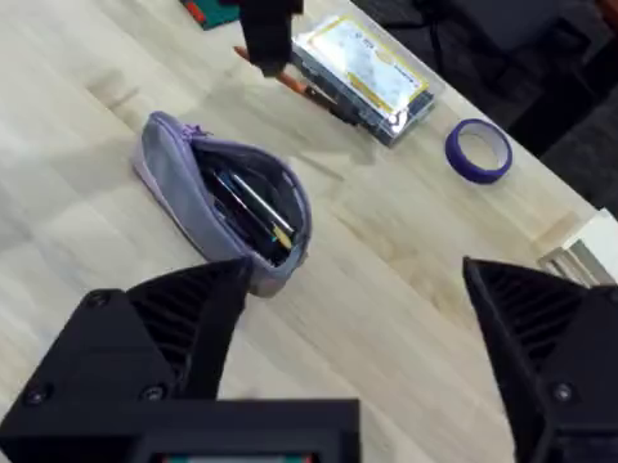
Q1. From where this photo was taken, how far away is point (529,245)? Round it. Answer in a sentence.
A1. Point (529,245) is at a depth of 24 in.

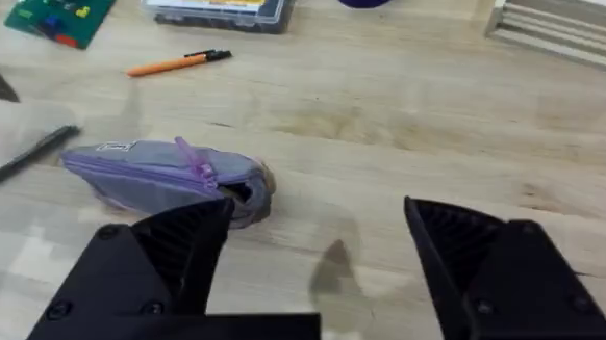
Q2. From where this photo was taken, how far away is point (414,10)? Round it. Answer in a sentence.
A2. Point (414,10) is at a depth of 19 in.

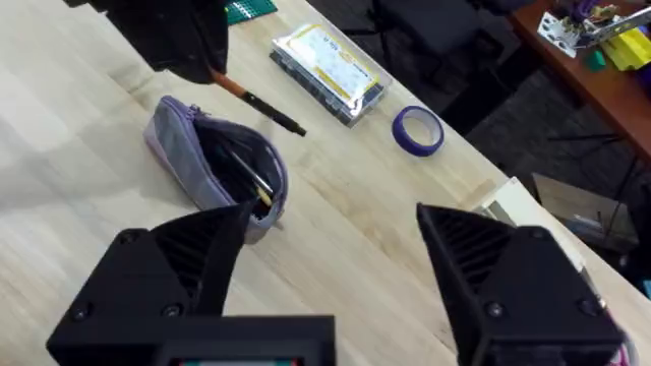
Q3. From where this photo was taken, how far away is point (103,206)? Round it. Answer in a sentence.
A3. Point (103,206) is at a depth of 18 in.

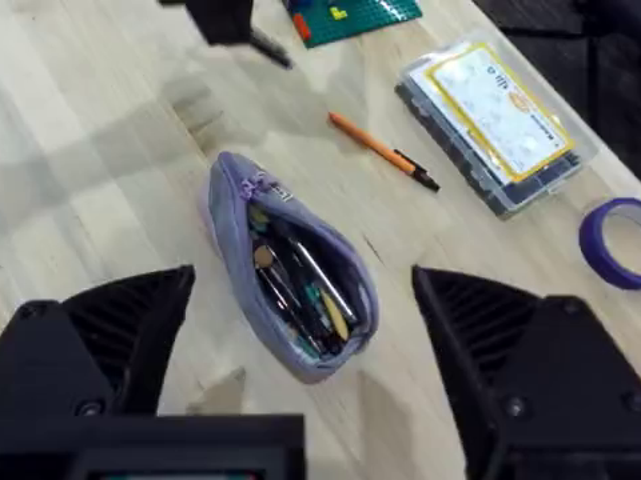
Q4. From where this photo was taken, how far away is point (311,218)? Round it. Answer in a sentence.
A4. Point (311,218) is at a depth of 16 in.

